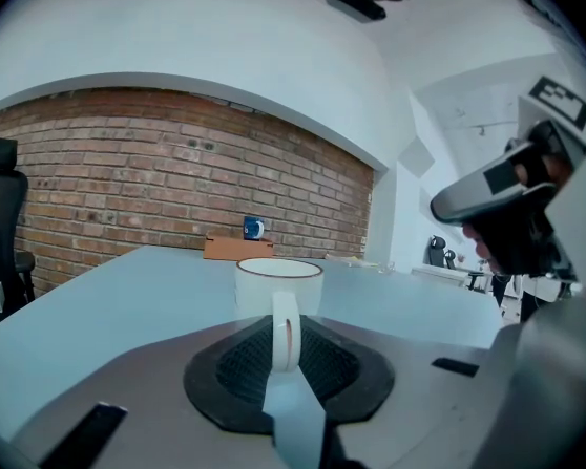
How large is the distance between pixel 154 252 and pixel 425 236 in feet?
8.054

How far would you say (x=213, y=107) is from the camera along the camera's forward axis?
55.1cm

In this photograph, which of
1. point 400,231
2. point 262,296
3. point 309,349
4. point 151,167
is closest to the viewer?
point 309,349

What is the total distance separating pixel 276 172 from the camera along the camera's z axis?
72.4 cm

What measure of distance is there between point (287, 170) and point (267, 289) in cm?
73.1

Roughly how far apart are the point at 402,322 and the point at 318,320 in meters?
0.242

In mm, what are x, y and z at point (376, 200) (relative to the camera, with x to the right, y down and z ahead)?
(580, -235, 1038)

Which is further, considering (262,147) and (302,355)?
(262,147)

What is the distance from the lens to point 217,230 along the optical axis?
2.014 feet

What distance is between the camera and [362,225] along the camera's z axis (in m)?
1.045

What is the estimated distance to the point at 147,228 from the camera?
0.474 metres

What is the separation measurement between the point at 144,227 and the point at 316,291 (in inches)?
27.12

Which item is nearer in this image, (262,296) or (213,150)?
(262,296)

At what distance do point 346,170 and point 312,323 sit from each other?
1.013 meters

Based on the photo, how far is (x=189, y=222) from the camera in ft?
1.824

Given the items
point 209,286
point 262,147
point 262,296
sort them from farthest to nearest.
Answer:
1. point 262,147
2. point 209,286
3. point 262,296

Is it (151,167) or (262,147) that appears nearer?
(151,167)

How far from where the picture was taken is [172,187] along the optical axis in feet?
1.683

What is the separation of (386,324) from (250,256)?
44.3cm

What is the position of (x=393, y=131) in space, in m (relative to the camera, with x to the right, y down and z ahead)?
(0.714, -0.726, 0.924)

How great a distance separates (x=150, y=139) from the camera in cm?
44.3

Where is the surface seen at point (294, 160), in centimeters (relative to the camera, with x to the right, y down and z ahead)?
(1.1, -37.7, 76.5)

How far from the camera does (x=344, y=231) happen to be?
96.4 cm
